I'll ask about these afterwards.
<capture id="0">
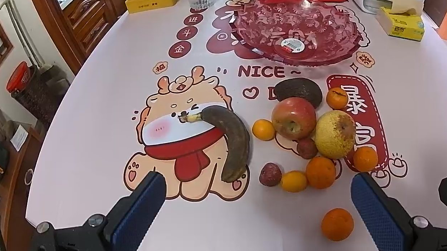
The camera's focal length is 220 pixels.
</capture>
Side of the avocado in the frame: right.
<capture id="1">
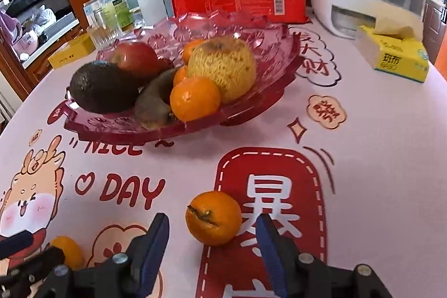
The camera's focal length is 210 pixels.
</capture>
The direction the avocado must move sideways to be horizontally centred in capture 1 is right.
